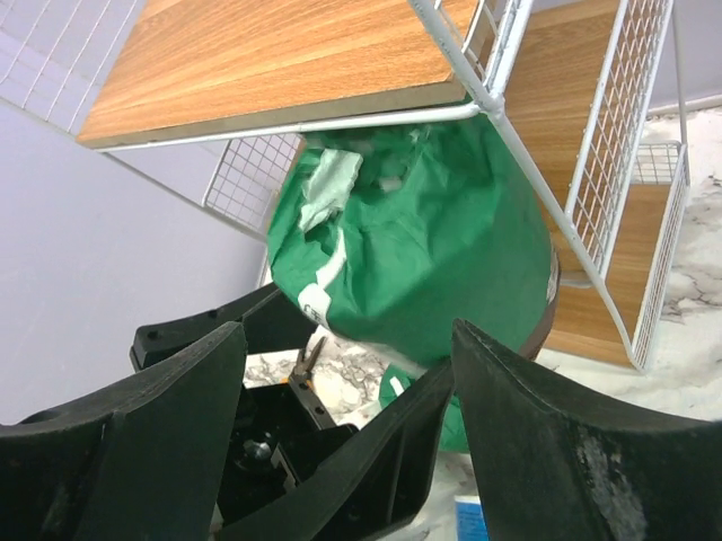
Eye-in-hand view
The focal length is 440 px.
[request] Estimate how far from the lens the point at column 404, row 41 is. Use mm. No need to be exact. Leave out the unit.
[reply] 126
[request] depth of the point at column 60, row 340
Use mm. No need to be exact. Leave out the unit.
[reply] 608
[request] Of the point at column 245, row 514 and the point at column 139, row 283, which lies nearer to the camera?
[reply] point at column 245, row 514
